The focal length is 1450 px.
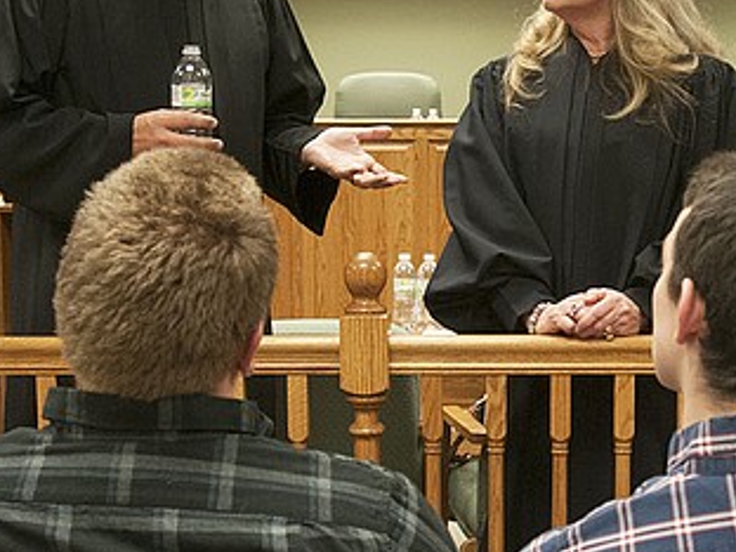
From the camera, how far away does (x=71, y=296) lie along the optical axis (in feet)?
5.29

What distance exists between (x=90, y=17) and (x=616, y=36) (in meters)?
1.04

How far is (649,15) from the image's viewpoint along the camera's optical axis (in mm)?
2722

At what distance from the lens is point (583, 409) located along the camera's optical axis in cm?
269

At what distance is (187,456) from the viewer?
5.02 ft

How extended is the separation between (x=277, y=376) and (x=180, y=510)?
1.22 m

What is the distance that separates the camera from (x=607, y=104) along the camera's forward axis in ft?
8.92

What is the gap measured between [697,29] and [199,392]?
159 cm

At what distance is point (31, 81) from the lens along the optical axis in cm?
291

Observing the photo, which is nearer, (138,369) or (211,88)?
(138,369)

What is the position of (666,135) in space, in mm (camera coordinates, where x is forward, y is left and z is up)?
(2686, -561, 265)

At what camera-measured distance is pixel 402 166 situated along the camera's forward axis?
7.13m

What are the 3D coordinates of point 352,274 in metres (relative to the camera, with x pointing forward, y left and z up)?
(2.32, 0.02, 0.00)

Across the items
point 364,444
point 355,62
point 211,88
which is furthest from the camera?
point 355,62

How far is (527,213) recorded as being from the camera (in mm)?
2709

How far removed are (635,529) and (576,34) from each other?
158 centimetres

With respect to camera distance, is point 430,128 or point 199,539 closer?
point 199,539

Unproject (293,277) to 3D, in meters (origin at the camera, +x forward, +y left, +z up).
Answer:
(7.03, 0.35, -0.01)

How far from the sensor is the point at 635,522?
1405mm

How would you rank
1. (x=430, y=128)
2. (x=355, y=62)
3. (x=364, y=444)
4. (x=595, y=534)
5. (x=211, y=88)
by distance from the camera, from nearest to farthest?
(x=595, y=534) → (x=364, y=444) → (x=211, y=88) → (x=430, y=128) → (x=355, y=62)

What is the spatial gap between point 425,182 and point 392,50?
252 cm

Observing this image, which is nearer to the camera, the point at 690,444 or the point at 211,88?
the point at 690,444

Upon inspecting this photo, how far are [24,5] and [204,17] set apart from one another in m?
0.35
